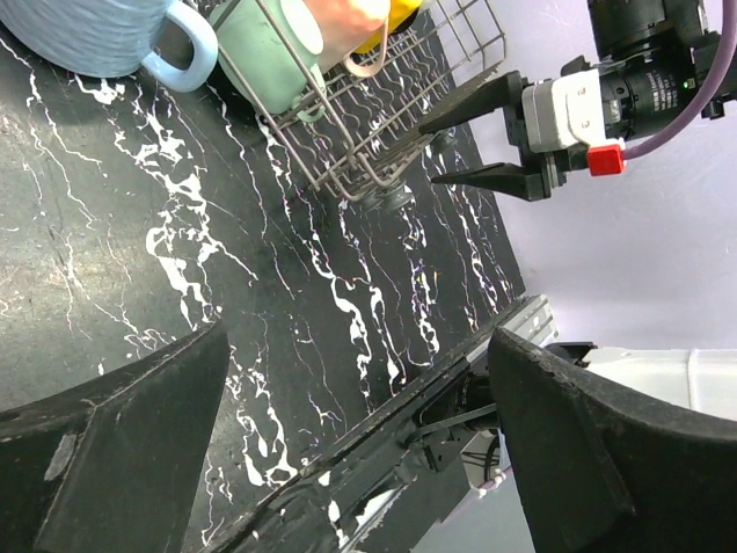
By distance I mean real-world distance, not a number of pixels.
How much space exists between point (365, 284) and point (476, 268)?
226 millimetres

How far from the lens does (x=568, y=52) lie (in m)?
0.625

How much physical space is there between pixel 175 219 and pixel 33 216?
0.088 metres

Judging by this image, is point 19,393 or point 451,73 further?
point 451,73

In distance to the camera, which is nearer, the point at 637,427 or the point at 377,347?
the point at 637,427

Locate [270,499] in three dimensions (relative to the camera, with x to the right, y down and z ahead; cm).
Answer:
(-7.4, 16.8, 33.9)

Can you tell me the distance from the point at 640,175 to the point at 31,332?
0.683 metres

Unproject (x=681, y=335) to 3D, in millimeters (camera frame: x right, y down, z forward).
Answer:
(442, 83, 640)

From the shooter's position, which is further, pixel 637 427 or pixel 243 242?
pixel 243 242

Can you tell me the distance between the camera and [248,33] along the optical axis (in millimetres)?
341

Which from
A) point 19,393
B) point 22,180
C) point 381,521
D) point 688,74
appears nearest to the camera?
point 19,393

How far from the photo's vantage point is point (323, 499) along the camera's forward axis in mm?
374

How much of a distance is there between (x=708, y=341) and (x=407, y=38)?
0.583m

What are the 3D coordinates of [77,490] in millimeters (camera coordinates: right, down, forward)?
(-47, 34, 71)

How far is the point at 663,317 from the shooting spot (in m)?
0.647

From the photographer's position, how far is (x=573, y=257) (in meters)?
0.699

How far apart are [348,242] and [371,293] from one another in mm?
57

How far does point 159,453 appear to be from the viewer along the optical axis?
9.9cm

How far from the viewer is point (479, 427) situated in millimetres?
510

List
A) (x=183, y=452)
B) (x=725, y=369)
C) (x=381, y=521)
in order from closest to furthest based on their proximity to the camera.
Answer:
(x=183, y=452), (x=725, y=369), (x=381, y=521)

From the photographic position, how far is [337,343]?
41.9 cm

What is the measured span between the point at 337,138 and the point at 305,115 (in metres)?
0.060

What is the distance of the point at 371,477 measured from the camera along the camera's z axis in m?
0.417
